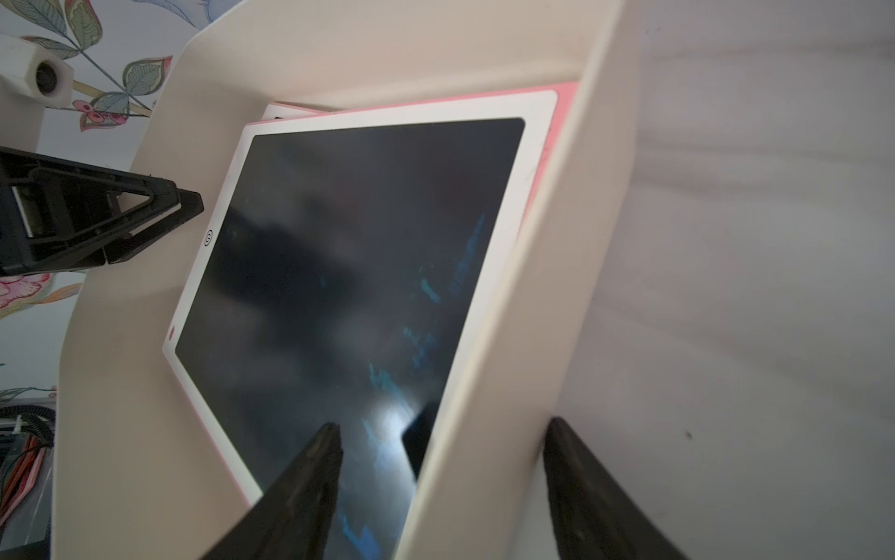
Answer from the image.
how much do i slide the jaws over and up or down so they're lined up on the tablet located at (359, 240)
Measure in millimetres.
Left 36mm, then up 36mm
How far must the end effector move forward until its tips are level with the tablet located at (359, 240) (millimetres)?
68mm
